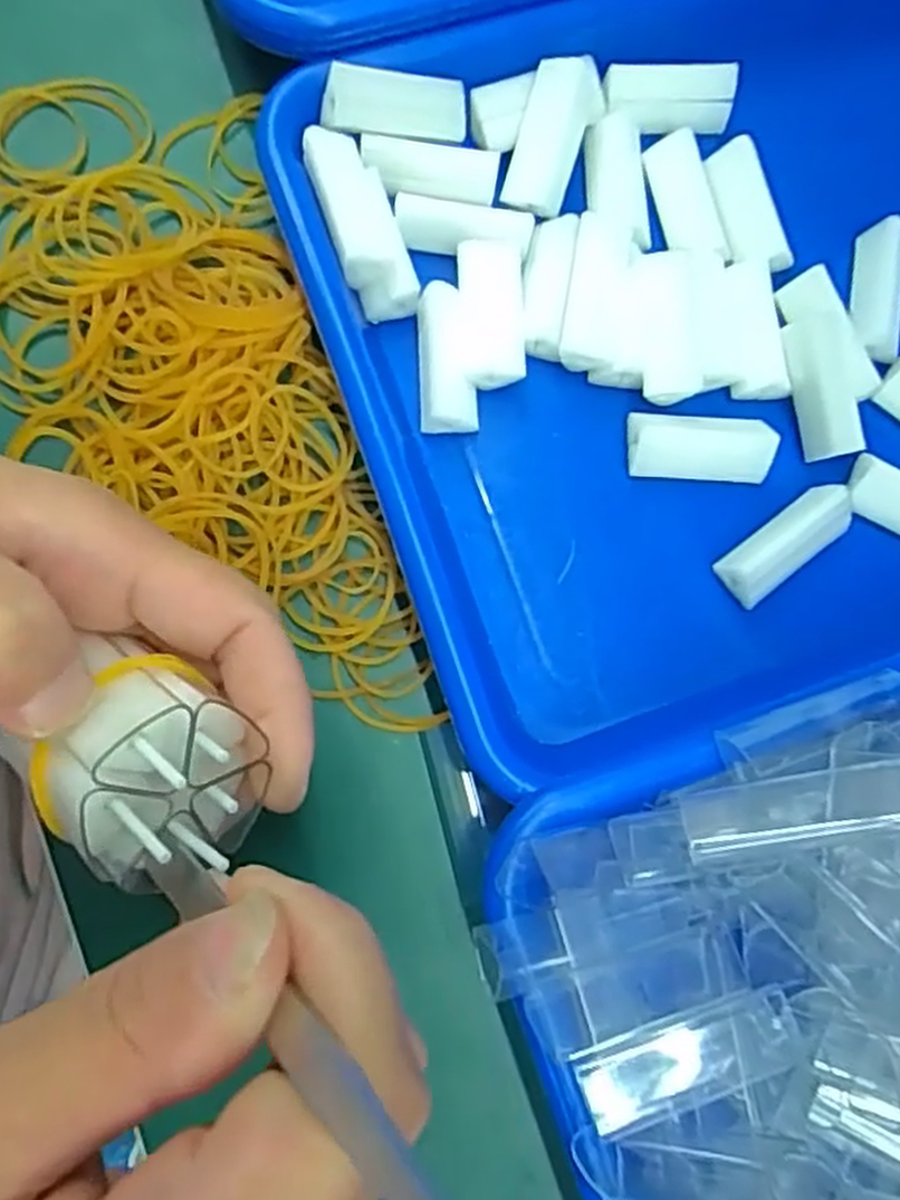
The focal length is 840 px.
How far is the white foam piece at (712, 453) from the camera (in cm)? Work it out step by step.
Edges: (627, 444), (777, 452)
Actual size ≈ 4.9 cm
Apparent size = √((777 - 627)² + (452 - 444)²) = 150 px
Distance = focal length × actual size / apparent size = 840 × 4.9 / 150 = 27.4 cm
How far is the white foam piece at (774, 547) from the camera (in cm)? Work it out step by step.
Edges: (726, 589), (849, 493)
Actual size ≈ 5.0 cm
Apparent size = √((849 - 726)² + (589 - 493)²) = 156 px
Distance = focal length × actual size / apparent size = 840 × 5.0 / 156 = 26.9 cm
